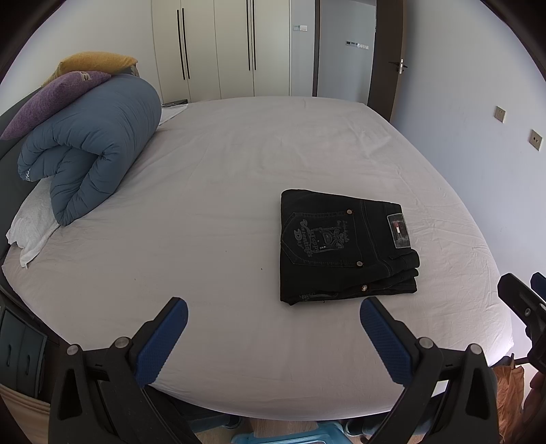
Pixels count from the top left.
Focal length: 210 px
Taking depth into account, the surface at 404,276 and the surface at 121,279 are 21.9 in apart.
The depth of the wide bed at pixel 238,170 is 23.2 in.
The depth of the surface at 121,279 is 13.6 in.
Along the camera's viewing axis, the surface at 288,81 is 90.2 in out.
From where the picture was taken, the surface at 404,276 is about 13.1 in away.
The distance from the camera to the surface at 192,330 is 11.6 in.
Along the camera's viewing axis, the surface at 176,233 is 17.1 in out.
The picture puts the surface at 423,270 at a depth of 14.0 in.
